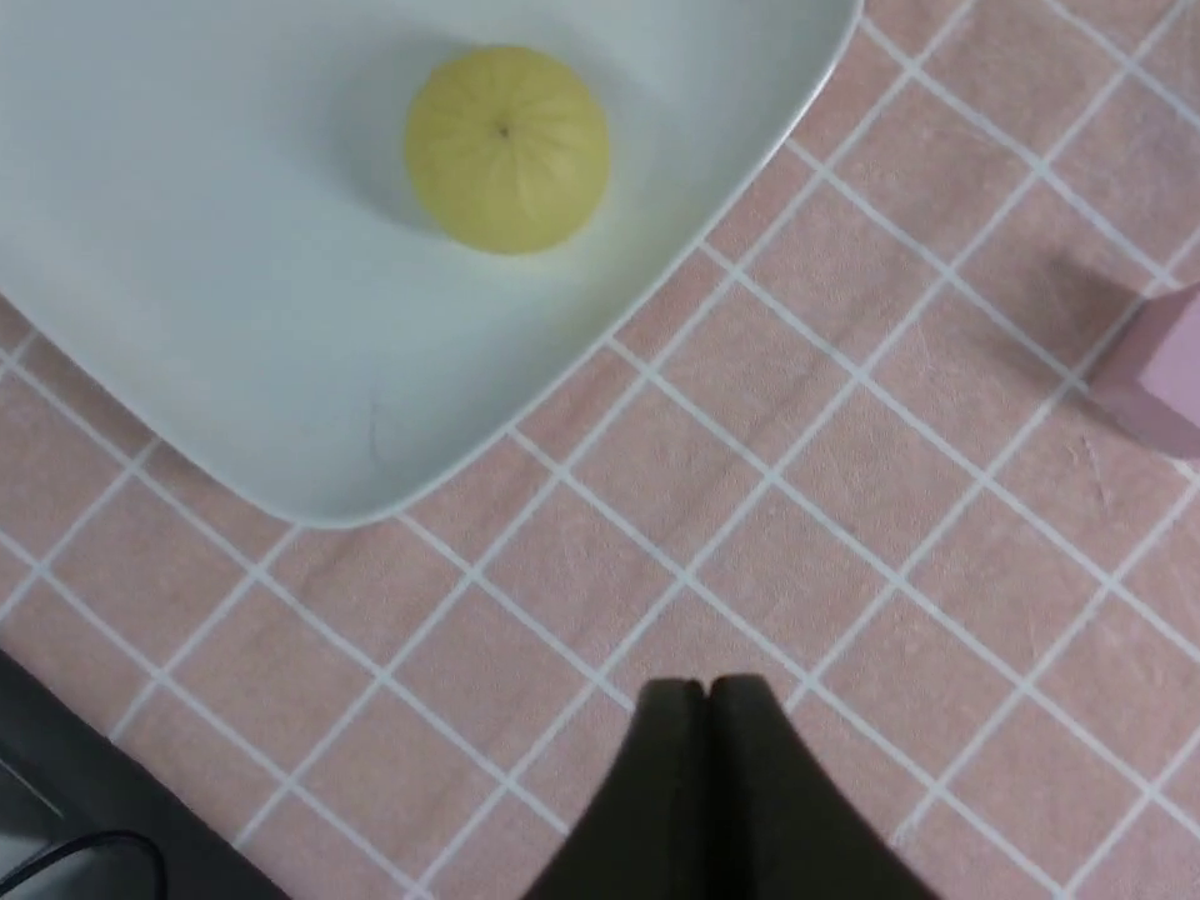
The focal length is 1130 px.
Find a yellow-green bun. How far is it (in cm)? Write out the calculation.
Location: (506, 148)
Edge pixels: (404, 151), (609, 151)
Apparent size = 609 - 404 = 205 px
Real size: about 5.5 cm
Depth = focal length * real size / apparent size = 1130 * 5.5 / 205 = 30.3 cm
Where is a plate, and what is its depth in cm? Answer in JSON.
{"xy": [145, 249], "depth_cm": 33.9}
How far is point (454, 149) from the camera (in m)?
0.298
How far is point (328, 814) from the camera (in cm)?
33.5
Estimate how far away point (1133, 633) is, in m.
0.332
